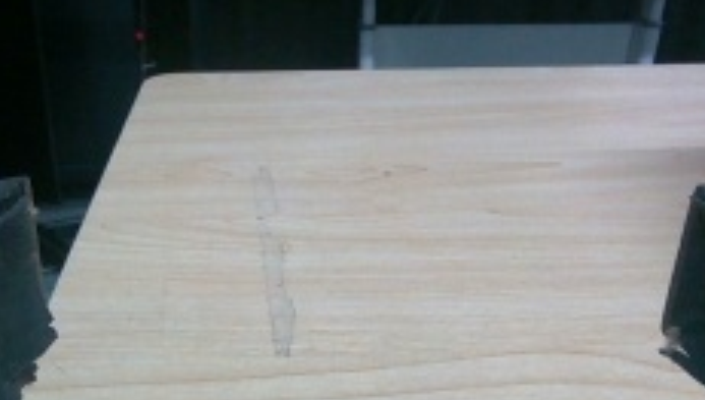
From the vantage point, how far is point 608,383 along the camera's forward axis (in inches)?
7.91

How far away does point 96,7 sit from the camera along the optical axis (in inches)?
44.01

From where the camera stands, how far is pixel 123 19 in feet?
3.740

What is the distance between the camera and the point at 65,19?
1.108 meters

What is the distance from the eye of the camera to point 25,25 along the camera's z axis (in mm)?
1061

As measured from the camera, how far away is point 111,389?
7.30 inches

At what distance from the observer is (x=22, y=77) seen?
1.095 meters

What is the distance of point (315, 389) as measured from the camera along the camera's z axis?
19.1 cm

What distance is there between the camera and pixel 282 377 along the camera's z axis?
7.68 inches
